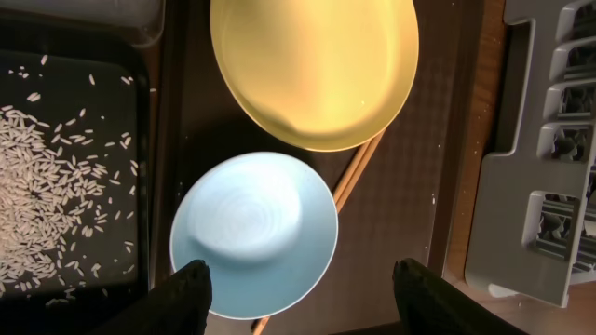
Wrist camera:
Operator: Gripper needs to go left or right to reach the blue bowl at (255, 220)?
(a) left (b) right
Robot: a
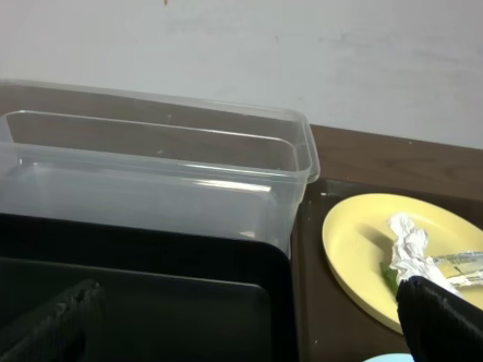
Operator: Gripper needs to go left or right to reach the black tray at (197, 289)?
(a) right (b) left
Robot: b
